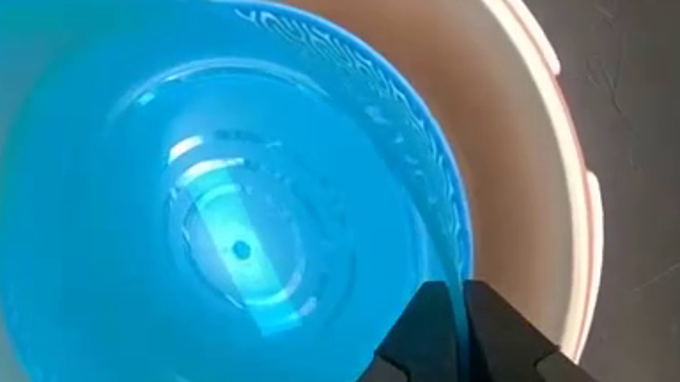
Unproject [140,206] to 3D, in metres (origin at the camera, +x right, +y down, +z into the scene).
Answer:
(-0.051, 0.004, 0.150)

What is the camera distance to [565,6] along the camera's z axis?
0.586 ft

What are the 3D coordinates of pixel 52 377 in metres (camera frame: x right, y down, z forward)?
(-0.072, 0.047, 0.147)

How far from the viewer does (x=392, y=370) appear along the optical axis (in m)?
0.069

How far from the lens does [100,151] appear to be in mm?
146

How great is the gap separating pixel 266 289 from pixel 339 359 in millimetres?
26

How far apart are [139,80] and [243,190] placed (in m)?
0.035

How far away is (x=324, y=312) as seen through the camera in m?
0.146

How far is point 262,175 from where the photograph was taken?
146mm

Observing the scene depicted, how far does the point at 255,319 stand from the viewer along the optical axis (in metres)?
0.148

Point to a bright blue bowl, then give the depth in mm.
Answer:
[162, 244], 151 mm

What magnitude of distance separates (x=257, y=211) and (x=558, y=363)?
9.3 centimetres

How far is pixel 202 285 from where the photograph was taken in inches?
5.92

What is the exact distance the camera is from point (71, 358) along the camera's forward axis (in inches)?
5.83

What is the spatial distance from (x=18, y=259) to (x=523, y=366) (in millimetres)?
130
